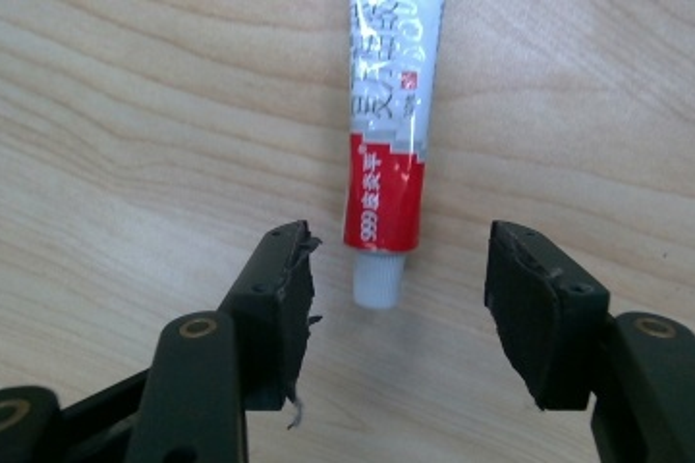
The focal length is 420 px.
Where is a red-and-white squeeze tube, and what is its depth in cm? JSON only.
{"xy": [389, 145], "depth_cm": 10.2}
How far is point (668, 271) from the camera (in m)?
0.13
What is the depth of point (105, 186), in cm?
12.8
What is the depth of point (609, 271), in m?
0.13
